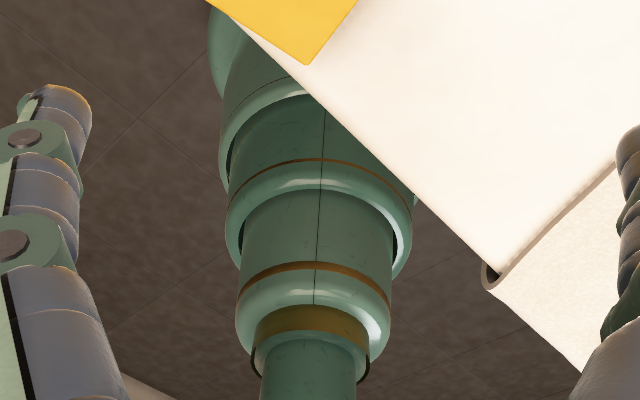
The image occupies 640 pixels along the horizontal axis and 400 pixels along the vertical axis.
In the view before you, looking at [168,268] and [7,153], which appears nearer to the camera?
[7,153]

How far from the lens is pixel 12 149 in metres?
0.074

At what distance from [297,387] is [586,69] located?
1.169 ft

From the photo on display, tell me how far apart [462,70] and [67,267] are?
204mm

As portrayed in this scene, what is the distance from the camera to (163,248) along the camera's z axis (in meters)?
1.617

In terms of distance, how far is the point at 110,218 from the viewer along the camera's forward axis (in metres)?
1.542

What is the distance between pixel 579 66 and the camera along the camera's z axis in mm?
230

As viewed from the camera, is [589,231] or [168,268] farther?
[168,268]

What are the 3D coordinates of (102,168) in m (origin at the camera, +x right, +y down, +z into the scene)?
(-0.574, -0.083, 1.420)

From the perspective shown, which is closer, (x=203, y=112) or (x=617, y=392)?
(x=617, y=392)

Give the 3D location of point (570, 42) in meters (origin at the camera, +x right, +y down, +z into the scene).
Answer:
(0.104, -0.065, 0.223)

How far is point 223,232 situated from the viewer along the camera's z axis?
155.9cm

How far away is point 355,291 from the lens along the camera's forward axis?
0.526m

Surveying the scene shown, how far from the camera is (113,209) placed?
151.8 cm

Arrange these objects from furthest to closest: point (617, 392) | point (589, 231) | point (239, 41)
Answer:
point (239, 41), point (589, 231), point (617, 392)

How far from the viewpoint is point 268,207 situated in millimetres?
613

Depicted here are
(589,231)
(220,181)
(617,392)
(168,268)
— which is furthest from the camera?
(168,268)

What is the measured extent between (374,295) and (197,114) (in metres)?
0.883

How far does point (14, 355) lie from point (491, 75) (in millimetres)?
222

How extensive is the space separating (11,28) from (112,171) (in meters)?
0.410

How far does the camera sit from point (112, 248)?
1.627 m

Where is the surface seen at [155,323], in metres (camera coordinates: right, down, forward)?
(-0.574, 0.431, 1.876)

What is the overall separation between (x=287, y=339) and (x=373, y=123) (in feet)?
1.039
